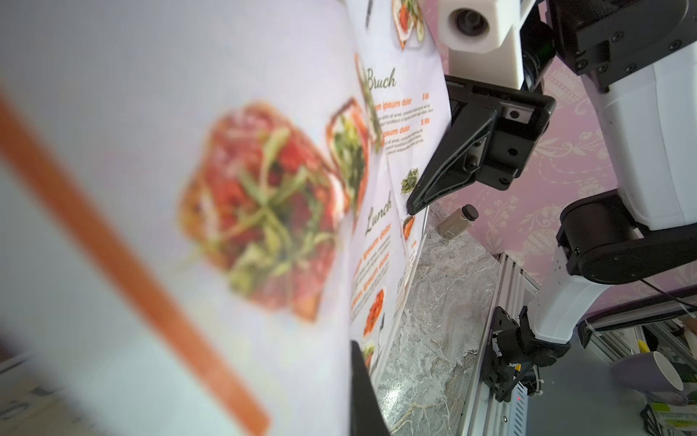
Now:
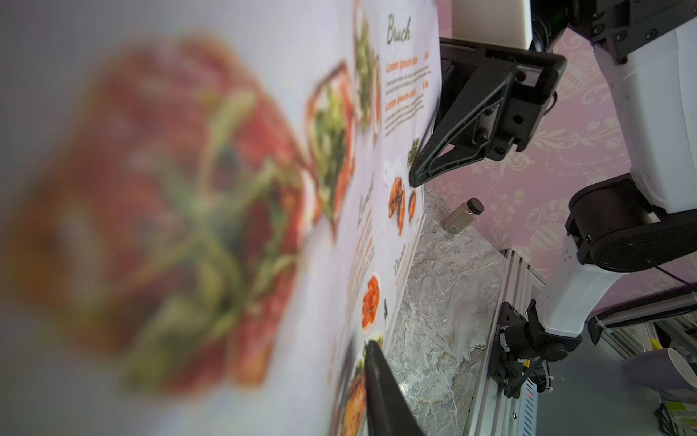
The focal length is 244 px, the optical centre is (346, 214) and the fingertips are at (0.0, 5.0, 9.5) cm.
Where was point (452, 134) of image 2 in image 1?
[445, 167]
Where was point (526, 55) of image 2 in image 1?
[518, 95]
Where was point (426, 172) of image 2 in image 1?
[422, 201]
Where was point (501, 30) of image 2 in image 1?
[495, 71]
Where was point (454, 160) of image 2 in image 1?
[447, 186]
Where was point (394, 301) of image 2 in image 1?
[392, 315]
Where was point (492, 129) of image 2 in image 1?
[481, 157]
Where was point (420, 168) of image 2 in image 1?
[417, 198]
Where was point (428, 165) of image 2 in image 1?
[424, 194]
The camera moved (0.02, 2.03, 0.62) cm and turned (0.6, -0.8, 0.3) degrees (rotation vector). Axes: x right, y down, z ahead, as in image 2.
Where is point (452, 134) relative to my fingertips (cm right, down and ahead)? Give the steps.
Same point in image 1: (445, 167)
Lens distortion: small, but non-square pixels can throw off triangulation
Depth by eye ≈ 15.9 cm
Right of the camera ≈ 7.0 cm
Down from the camera ≈ -4.9 cm
Offset = (right, down, depth) − fingertips = (7.0, -4.9, 15.9) − (0.0, 5.0, 9.5) = (7.0, -9.9, 6.4) cm
Between the fingers? no
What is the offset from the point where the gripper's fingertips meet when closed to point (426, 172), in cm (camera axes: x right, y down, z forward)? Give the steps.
Same point in image 1: (422, 201)
Lens distortion: small
Corrected for the turn = (422, 201) rotated by (-0.6, 0.8, -0.3) degrees = (426, 203)
Shift in y = 203 − 172 = 31 px
Pixels from centre = 203 − 214 = -11 px
Depth = (focal length × move down − pixels from centre × move ahead) ÷ shift = (244 × 2.03 − (-11) × 0.62) ÷ 31 = (495.32 − (-6.82)) ÷ 31 = 502.14 ÷ 31 = 16.2 cm
Right of the camera ≈ 5.3 cm
Down from the camera ≈ -2.6 cm
Offset = (right, down, depth) − fingertips = (5.3, -2.6, 16.2) − (0.0, 5.0, 9.5) = (5.3, -7.6, 6.7) cm
Between the fingers? no
